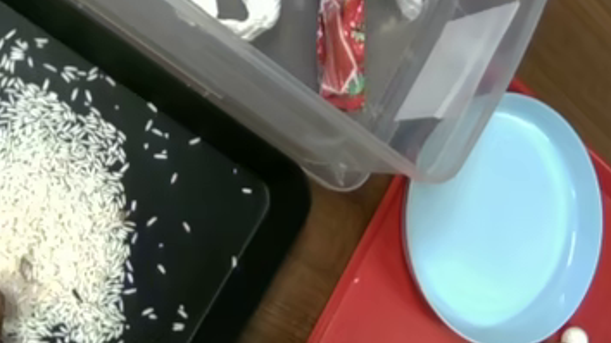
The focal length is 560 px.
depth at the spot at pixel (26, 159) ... 292 millimetres.
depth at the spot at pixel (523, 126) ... 434 millimetres.
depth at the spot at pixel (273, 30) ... 353 millimetres.
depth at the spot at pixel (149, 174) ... 319 millimetres.
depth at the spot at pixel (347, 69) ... 352 millimetres.
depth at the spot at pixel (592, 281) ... 463 millimetres.
